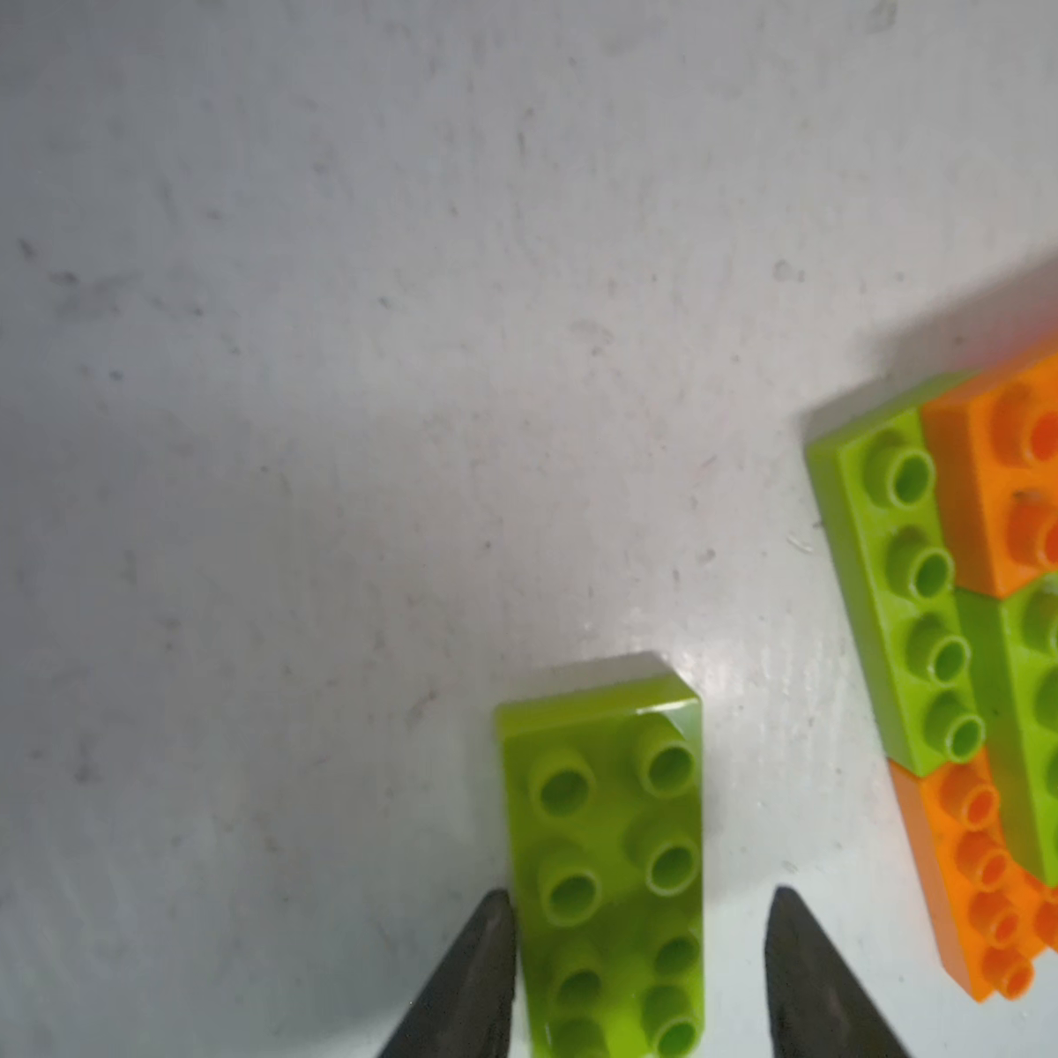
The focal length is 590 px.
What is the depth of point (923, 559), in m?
0.095
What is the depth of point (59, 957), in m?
0.078
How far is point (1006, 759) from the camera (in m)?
0.112
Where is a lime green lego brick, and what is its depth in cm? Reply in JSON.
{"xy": [600, 824], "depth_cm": 8.8}
